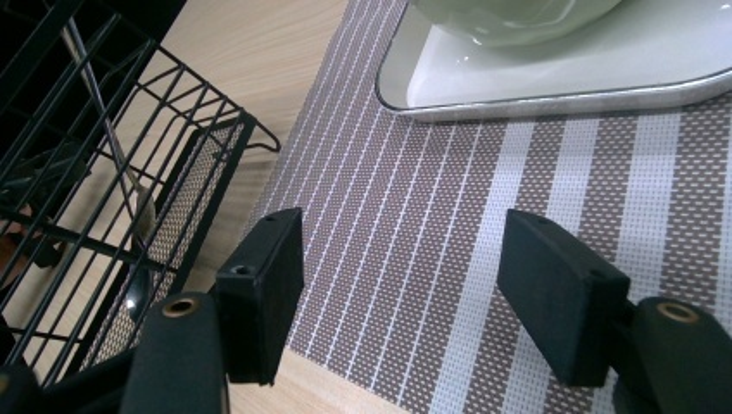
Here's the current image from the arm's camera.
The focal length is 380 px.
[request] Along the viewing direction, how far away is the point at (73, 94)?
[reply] 39.4 in
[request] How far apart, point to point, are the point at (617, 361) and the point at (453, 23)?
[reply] 5.0 in
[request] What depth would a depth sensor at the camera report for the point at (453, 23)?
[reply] 5.7 in
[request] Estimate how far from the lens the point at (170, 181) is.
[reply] 10.7 in
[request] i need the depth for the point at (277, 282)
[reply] 3.0 in
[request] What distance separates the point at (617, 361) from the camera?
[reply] 2.6 in
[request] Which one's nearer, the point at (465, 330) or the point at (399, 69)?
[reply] The point at (465, 330)
